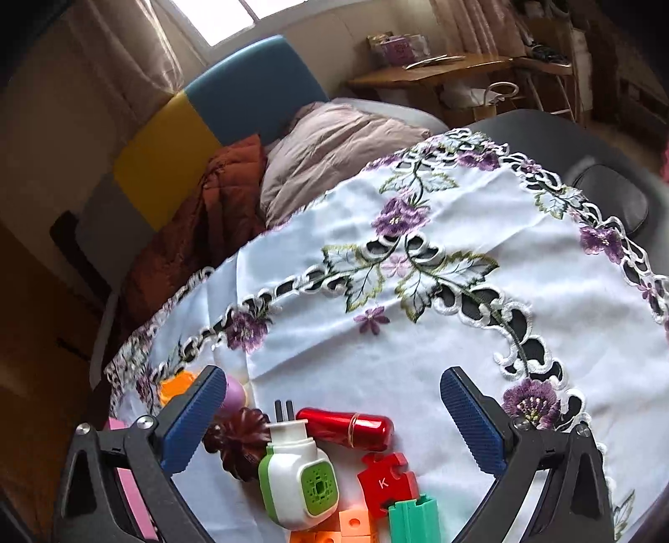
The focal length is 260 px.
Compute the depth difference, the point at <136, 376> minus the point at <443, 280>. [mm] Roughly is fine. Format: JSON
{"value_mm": 129}

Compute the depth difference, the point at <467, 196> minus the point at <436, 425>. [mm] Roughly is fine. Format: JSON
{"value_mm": 94}

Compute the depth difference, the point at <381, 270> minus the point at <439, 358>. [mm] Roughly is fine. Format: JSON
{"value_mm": 66}

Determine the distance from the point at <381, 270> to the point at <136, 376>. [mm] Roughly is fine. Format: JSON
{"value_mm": 431}

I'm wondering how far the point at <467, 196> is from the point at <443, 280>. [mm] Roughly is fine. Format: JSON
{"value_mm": 117}

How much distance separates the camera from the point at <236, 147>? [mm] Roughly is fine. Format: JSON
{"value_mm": 555}

